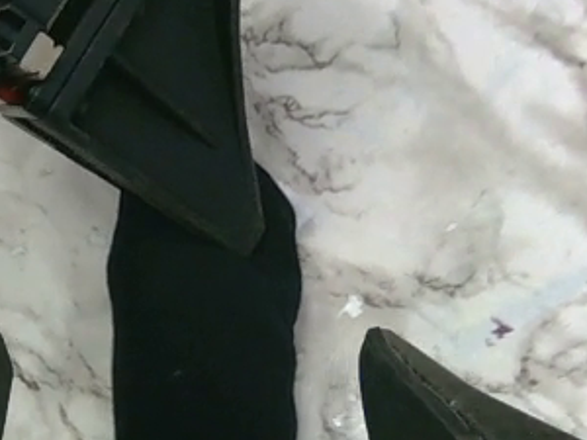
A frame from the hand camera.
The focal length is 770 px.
[request] Is the spot at x=175, y=376 in front of the spot at x=312, y=147, as seen from the camera?
Options: Yes | No
[reply] Yes
[request] does the spot at x=34, y=106 sit closer to the lens than the spot at x=169, y=280 does
Options: No | Yes
[reply] Yes
[request] ok so the spot at x=14, y=241 and the spot at x=81, y=12, which one is further away from the camera in this shot
Options: the spot at x=81, y=12 | the spot at x=14, y=241
[reply] the spot at x=14, y=241
[request] camera to the spot at x=225, y=57 distance pls
Options: 12.1 cm | 21.5 cm
[reply] 21.5 cm
[request] How much is the distance from the spot at x=169, y=280 to the spot at x=312, y=147?
Options: 9.3 cm | 42.1 cm | 4.4 cm | 19.8 cm
[reply] 9.3 cm
